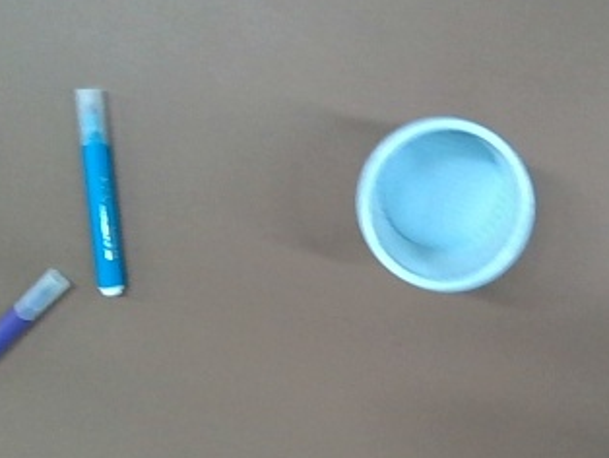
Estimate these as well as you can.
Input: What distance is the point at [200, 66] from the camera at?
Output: ~494 millimetres
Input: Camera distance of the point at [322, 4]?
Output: ~477 millimetres
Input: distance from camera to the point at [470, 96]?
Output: ~471 millimetres
